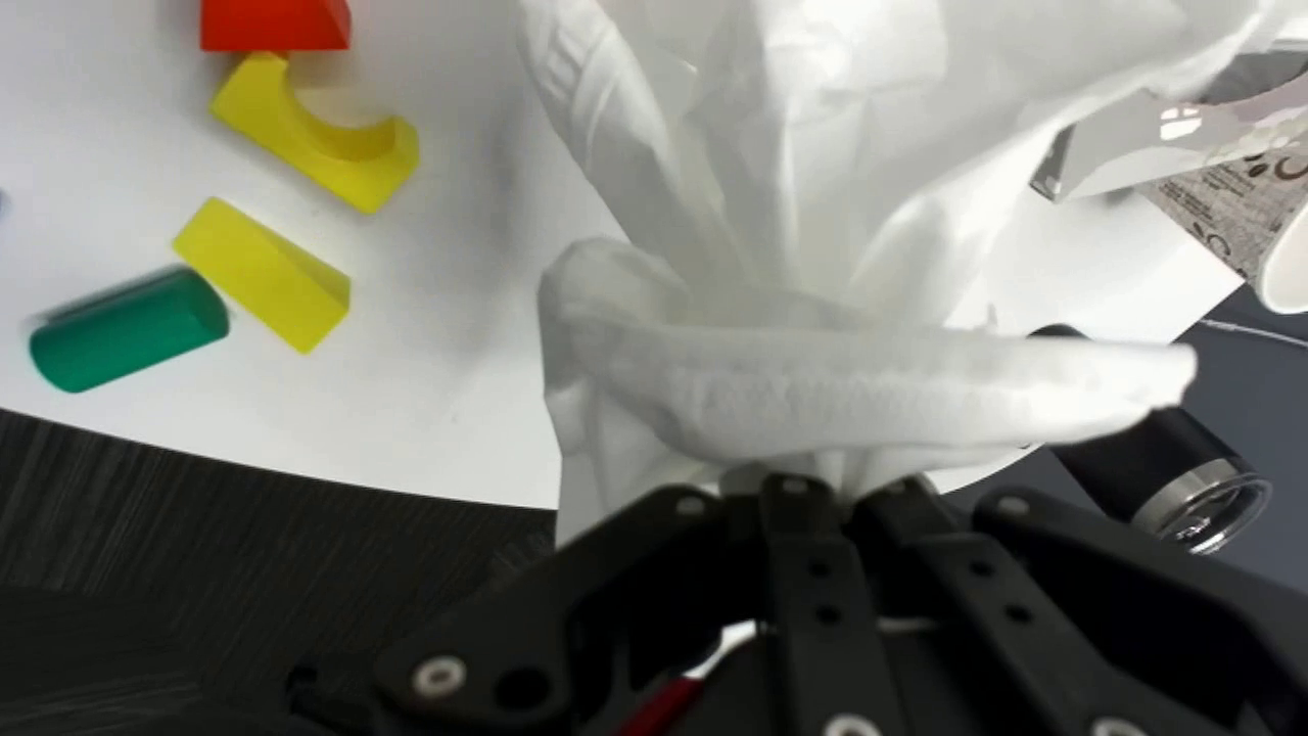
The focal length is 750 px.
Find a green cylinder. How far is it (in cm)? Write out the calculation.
Position in the image: (128, 330)
Edge pixels: (112, 289), (142, 369)
Apparent span = sqrt((142 - 112)^2 + (369 - 289)^2) = 85 px
Physical span ≈ 3.3 cm
Distance from the camera = focal length * physical span / apparent span = 750 * 3.3 / 85 = 29.1 cm
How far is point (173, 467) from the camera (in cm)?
132.4
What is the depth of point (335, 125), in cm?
28.0
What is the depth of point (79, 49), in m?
0.242
